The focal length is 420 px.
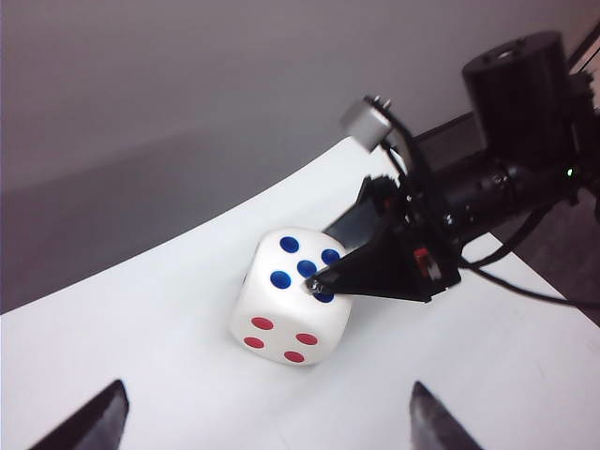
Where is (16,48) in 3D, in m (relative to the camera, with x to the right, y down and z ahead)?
(-0.356, -0.217, 0.518)

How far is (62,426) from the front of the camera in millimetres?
79

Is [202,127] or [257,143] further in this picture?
[257,143]

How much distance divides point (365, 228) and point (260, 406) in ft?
0.53

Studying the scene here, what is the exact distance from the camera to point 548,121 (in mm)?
255

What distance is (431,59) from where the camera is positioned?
1.42 m

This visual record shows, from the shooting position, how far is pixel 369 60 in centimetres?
114.3

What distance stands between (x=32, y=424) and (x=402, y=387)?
27.7cm

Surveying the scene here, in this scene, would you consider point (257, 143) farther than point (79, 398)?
Yes

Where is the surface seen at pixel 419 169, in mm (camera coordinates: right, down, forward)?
(74, -38, 282)

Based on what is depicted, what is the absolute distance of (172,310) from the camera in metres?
0.35

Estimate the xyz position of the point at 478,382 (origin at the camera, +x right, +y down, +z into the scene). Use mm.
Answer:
(159, 146, 399)

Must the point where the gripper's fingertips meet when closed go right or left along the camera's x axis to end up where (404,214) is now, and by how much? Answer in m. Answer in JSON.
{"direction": "right", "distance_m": 0.073}

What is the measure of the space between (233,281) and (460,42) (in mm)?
1439

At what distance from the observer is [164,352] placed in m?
0.33

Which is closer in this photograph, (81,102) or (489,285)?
(489,285)

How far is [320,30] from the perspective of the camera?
90.6 centimetres

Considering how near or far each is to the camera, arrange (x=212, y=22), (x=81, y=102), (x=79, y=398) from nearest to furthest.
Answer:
(x=79, y=398), (x=81, y=102), (x=212, y=22)

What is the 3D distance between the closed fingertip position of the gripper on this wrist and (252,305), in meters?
0.20

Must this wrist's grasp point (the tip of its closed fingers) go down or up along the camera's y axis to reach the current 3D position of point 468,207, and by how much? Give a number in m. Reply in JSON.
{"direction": "up", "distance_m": 0.050}

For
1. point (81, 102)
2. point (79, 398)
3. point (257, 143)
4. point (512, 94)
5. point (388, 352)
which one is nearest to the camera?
point (512, 94)

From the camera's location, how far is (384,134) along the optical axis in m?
0.29

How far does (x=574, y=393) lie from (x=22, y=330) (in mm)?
495

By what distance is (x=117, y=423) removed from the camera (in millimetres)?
91

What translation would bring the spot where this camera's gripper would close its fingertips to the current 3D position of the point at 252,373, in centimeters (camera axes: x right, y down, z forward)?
(-3.4, 7.9, 24.2)

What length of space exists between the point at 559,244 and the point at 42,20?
1900mm

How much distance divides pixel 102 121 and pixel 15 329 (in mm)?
466
